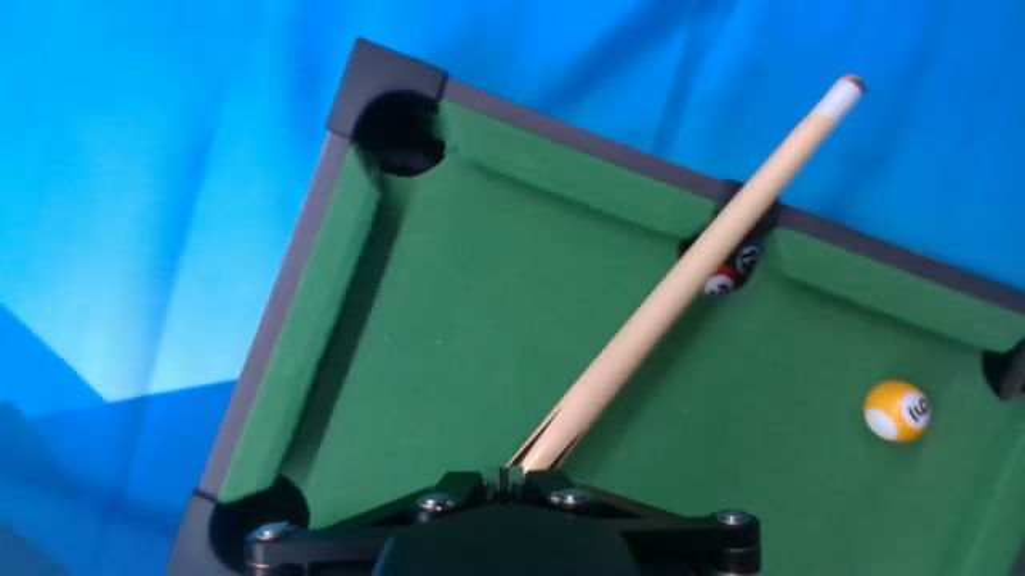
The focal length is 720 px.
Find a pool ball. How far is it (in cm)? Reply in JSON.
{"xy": [899, 413], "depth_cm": 30.0}
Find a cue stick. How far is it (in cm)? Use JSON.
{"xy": [570, 418], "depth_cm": 28.7}
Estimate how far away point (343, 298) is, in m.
0.300
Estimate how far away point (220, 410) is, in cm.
36.9
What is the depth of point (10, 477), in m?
0.366
